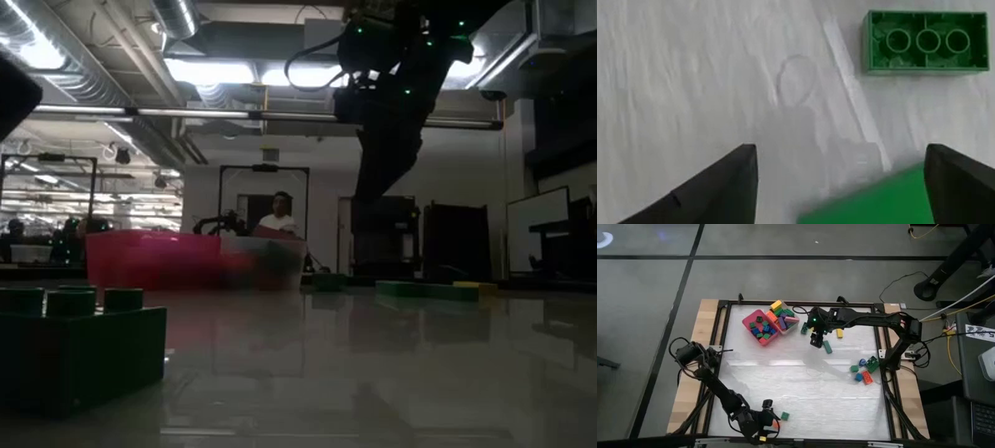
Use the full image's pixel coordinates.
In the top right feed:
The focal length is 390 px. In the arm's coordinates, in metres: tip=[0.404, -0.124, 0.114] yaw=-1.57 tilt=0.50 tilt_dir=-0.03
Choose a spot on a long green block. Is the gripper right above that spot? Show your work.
Long green block: at (870, 218)
Where the gripper would land: (815, 159)
Error right in the image ~ 0.027 m
Error up in the image ~ -0.030 m
Image right, in the arm's axes = (cos(yaw), sin(yaw)) = (cos(-1.57), sin(-1.57)) = (0.001, -1.000)
Image up, in the arm's axes = (-sin(yaw), cos(yaw)) = (1.000, 0.001)
Move = error right * image right + error up * image up = 0.027 * (0.001, -1.000) + (-0.030) * (1.000, 0.001) = (-0.030, -0.027) m
Target = tip + move = (0.404, -0.124) + (-0.030, -0.027) = (0.374, -0.151) m
Length of the move = sqrt((-0.030)**2 + (-0.027)**2) = 0.040 m
Lined up (within 0.02 m)? 0.040 >= 0.02, so no
